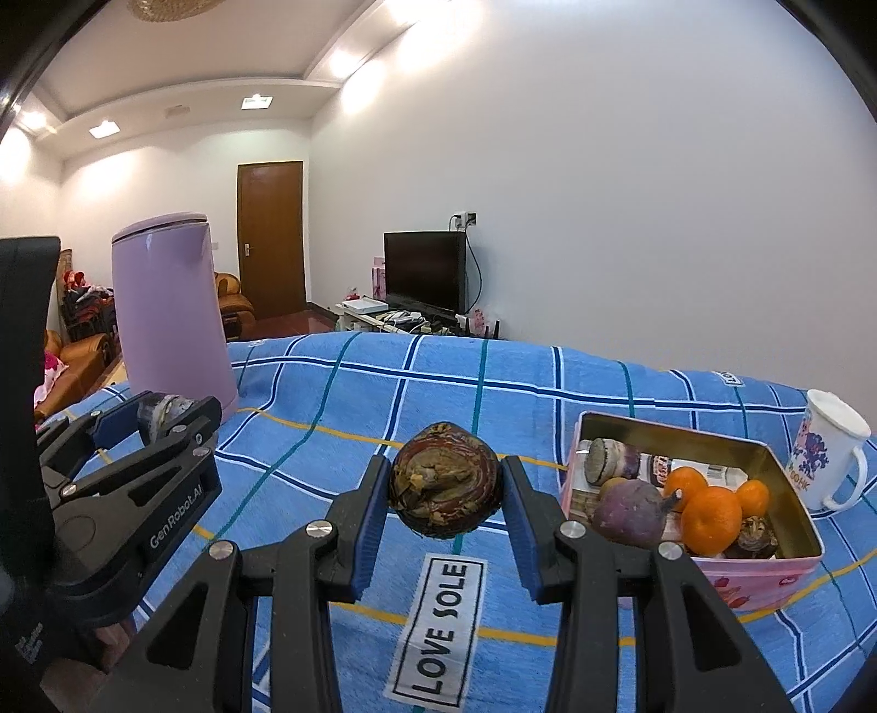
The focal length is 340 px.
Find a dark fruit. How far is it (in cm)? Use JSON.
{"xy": [445, 484], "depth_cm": 10.3}
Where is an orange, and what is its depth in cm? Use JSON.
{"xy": [713, 513], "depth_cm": 15.0}
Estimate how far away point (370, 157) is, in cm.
238.8
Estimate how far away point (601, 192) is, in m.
1.117
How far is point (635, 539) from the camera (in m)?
0.153
